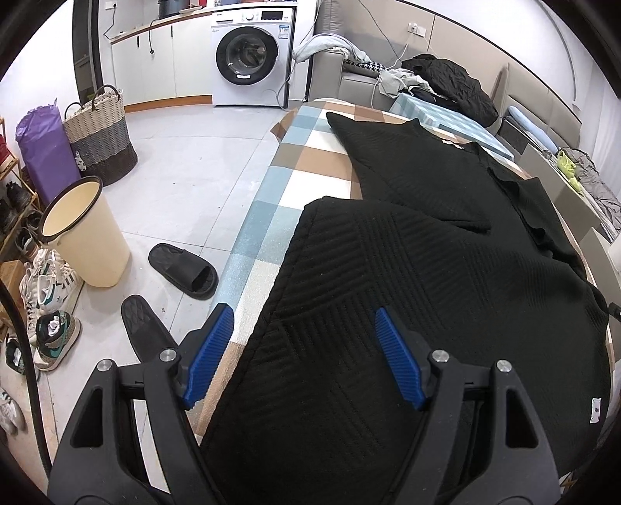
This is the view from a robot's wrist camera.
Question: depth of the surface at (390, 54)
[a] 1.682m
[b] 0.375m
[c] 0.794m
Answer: [a] 1.682m

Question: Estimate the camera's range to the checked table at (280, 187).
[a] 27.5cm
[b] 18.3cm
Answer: [a] 27.5cm

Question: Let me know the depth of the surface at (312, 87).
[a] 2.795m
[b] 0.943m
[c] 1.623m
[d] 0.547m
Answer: [c] 1.623m

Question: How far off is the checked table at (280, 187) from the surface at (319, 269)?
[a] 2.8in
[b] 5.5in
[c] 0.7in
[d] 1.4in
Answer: [b] 5.5in

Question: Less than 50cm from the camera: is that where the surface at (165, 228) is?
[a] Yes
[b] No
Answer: [b] No

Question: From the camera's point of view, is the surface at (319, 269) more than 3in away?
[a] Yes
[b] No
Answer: [a] Yes

